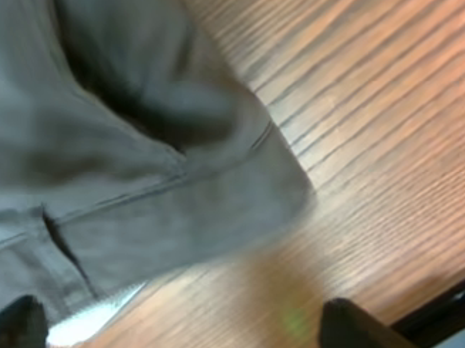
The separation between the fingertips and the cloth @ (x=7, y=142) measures 132 mm.
